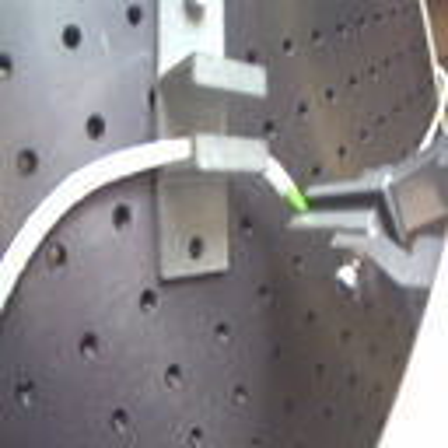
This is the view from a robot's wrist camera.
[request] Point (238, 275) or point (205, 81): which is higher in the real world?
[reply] Point (205, 81) is higher.
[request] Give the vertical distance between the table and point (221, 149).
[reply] Its height is 28 millimeters.
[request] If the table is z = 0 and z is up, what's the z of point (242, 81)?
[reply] It's 28 millimeters up.
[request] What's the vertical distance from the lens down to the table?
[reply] It's 117 millimeters up.
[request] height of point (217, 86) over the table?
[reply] It's 28 millimeters up.
